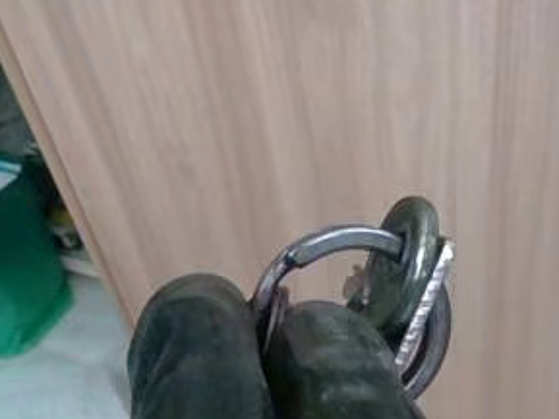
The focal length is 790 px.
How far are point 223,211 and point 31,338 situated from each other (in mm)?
643

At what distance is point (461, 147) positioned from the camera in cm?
56.2

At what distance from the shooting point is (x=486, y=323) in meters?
0.670

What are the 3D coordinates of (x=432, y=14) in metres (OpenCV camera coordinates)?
(0.094, -0.120, 0.506)

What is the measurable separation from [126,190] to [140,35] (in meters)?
0.195

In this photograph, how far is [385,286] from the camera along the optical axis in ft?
0.328

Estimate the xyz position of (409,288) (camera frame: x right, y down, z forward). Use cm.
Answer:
(1.6, 1.0, 9.8)

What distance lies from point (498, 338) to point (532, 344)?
0.097 feet

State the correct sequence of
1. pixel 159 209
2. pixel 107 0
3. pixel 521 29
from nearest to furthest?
pixel 521 29
pixel 107 0
pixel 159 209

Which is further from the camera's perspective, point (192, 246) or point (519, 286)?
point (192, 246)

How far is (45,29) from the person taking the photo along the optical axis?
0.680m

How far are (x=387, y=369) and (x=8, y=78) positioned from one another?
0.748 meters

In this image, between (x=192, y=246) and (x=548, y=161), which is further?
(x=192, y=246)

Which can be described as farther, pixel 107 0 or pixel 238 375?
pixel 107 0

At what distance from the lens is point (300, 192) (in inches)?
26.27

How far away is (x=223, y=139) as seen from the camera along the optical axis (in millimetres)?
670

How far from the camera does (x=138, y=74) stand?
665 mm

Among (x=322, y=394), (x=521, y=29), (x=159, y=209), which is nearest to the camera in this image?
(x=322, y=394)

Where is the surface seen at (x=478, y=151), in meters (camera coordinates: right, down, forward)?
(0.137, -0.039, 0.558)

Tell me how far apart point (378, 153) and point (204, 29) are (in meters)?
0.160

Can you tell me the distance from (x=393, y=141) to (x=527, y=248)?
0.129m

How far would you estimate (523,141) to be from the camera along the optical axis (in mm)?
537

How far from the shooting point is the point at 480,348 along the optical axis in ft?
2.277
